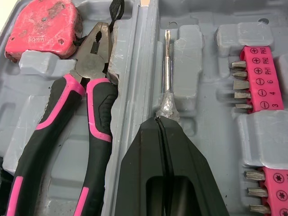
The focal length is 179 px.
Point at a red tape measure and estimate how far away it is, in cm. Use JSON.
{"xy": [42, 31], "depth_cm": 14.3}
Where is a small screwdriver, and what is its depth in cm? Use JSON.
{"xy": [167, 63], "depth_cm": 12.0}
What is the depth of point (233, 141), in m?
0.100
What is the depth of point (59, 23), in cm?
14.4
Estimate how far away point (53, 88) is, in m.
0.121
